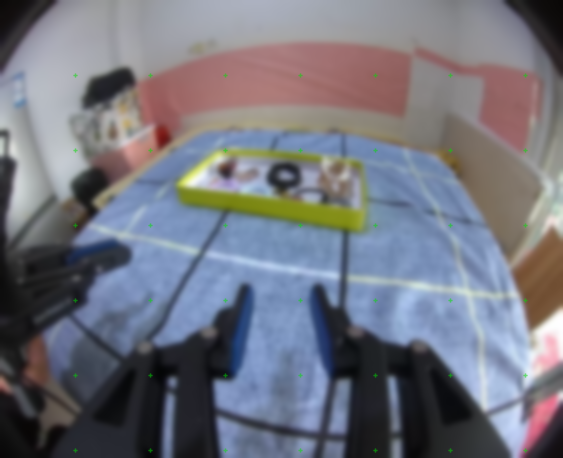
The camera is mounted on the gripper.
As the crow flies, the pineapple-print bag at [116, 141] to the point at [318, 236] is 57 in.
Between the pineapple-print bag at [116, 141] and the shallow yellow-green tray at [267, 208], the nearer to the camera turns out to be the shallow yellow-green tray.
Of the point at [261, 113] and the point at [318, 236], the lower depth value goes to the point at [318, 236].
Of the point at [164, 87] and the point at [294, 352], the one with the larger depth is the point at [164, 87].
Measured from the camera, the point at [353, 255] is 9 in away.
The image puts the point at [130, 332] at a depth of 6 in.
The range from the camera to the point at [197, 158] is 18 in.
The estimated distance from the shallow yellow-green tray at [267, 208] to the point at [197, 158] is 12 in.
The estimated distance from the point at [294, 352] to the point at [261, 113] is 61 in.
